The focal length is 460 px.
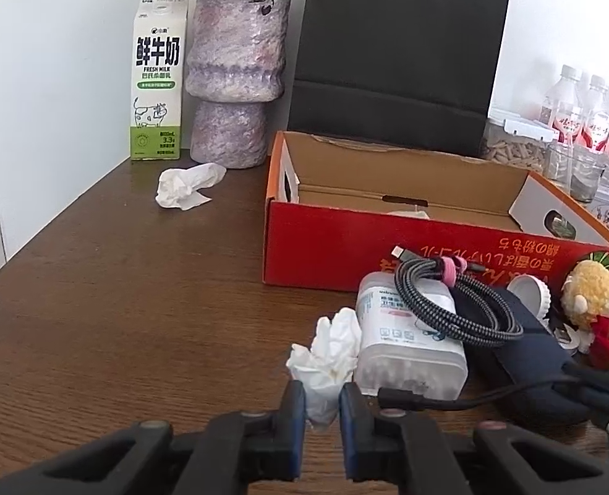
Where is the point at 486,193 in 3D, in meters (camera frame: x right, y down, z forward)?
(0.235, -0.072, 0.567)

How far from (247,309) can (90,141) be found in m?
0.551

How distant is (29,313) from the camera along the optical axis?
294 mm

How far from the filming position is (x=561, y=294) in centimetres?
37.1

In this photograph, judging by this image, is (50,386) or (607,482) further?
(50,386)

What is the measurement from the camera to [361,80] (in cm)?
55.7

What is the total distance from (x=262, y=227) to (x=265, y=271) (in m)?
0.112

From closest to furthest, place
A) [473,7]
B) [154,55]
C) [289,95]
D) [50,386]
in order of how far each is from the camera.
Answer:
[50,386], [473,7], [154,55], [289,95]

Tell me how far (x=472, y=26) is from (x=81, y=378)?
1.841ft

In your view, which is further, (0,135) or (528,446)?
(0,135)

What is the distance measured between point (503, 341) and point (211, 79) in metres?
0.463

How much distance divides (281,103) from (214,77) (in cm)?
11.0

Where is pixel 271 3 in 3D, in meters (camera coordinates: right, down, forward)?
(-0.043, -0.300, 0.510)

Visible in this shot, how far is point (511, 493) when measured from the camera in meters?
0.064

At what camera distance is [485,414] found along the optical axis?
0.256 meters

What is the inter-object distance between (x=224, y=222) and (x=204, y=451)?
0.394m

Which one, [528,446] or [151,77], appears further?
[151,77]

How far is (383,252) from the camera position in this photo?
13.62 inches

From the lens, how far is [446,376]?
244 mm

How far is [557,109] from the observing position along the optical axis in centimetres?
60.6

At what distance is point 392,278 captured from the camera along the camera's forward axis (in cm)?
30.6

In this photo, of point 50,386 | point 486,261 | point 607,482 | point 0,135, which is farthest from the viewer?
point 0,135

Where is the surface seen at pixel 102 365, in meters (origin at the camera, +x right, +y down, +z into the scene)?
(-0.126, 0.071, 0.261)
